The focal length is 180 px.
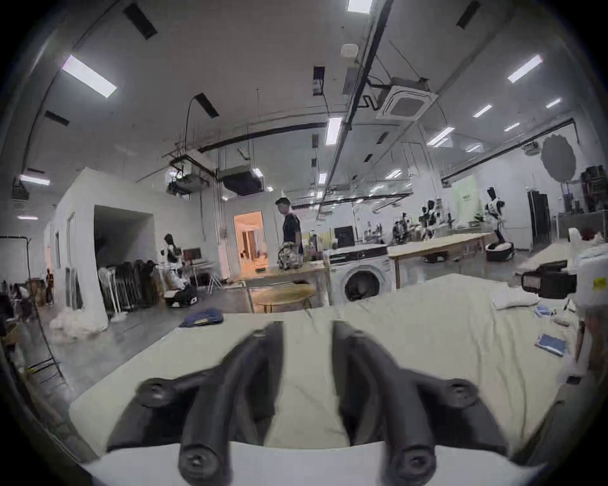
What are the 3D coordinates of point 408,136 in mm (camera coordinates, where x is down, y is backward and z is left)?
(-4355, -5726, -4195)

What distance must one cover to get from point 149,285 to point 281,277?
403.9 centimetres

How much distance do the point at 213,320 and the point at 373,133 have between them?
868.9 centimetres

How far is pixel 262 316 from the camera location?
3.446ft

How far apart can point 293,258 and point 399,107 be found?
138.11 inches

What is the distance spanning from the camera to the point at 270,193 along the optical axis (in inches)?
261.81

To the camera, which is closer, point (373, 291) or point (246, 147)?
point (373, 291)

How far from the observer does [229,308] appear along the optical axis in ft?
9.977

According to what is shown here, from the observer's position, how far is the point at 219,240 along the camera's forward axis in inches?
238.13

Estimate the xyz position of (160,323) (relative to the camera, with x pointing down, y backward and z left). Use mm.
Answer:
(1350, -2213, 2418)

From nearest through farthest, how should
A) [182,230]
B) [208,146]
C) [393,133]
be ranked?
1. [208,146]
2. [182,230]
3. [393,133]

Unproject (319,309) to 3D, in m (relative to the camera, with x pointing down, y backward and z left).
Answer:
(0.411, -1.078, -0.094)

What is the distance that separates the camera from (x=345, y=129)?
3.966m

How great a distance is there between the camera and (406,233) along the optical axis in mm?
6389

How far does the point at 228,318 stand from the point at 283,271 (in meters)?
0.855

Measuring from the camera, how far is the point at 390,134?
21.843 feet

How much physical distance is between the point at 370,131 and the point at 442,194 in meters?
3.980

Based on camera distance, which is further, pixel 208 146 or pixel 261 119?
pixel 261 119

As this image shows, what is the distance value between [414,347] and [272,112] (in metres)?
6.564

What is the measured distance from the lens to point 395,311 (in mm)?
827

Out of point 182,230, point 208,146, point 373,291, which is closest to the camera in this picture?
point 373,291

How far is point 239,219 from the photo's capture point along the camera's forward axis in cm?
673.0
